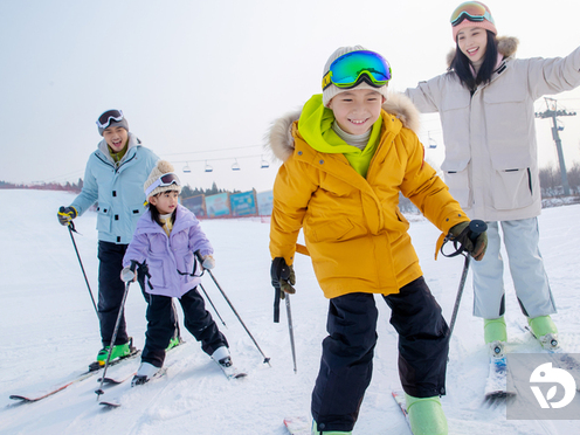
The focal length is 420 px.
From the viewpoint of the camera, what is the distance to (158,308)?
341 cm

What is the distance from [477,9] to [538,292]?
72.4 inches

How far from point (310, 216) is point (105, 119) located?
2612mm

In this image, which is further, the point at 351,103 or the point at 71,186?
the point at 71,186

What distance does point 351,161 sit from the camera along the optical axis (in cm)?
187

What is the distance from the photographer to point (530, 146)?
259cm

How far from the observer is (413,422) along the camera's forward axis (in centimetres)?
180

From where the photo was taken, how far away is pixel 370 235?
1.83 meters

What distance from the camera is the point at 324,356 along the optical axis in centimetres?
180

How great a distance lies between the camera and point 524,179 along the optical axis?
8.43ft

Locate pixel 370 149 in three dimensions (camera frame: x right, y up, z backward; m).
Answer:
(0.37, 0.32, -1.90)

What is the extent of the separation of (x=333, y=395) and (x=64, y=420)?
201 cm

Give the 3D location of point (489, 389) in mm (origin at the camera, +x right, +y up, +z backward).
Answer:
(1013, -875, -2063)

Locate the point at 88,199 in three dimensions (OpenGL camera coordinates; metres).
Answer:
(-1.92, 0.18, -4.17)

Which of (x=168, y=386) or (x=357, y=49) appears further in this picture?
(x=168, y=386)

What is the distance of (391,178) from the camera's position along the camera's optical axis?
73.0 inches

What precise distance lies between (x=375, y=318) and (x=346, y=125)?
0.87 m

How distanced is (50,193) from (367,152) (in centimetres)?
3999

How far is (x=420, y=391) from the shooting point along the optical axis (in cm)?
181

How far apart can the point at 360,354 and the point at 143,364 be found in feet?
6.99

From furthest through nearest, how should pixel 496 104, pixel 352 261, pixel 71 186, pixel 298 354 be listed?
pixel 71 186, pixel 298 354, pixel 496 104, pixel 352 261

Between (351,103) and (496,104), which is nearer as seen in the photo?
(351,103)

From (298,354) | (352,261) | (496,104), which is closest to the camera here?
(352,261)
